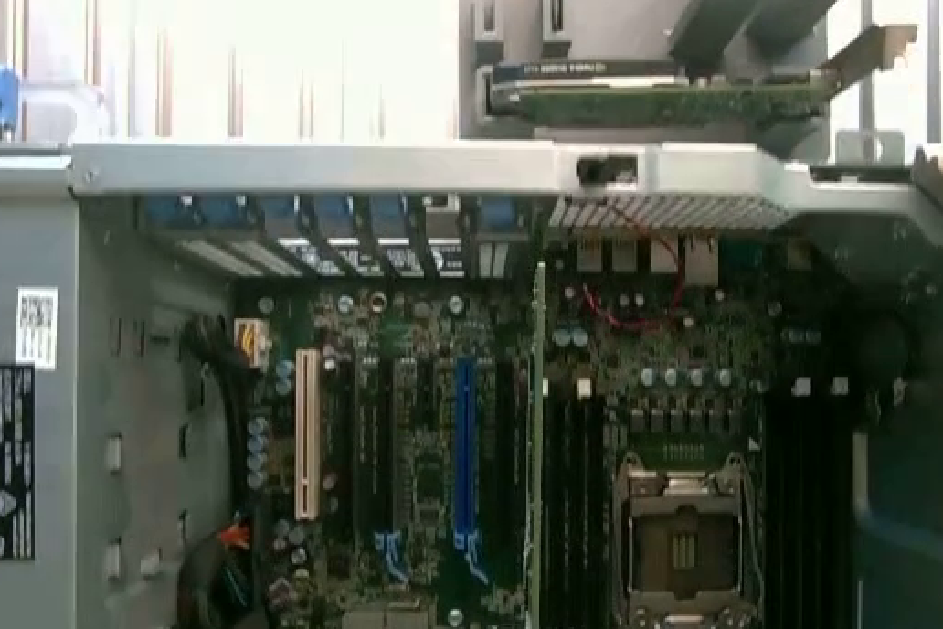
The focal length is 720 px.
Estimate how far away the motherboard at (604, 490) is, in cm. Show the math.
True span ≈ 31.9 cm
Opposite edges: (251, 488), (851, 493)
Span in the image = √((851 - 251)² + (493 - 488)²) = 600 px
Distance from the camera = focal length × true span / span in the image = 720 × 31.9 / 600 = 38.3 cm
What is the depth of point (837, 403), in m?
0.383
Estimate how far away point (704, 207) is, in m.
0.273
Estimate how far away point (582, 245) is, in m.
0.366
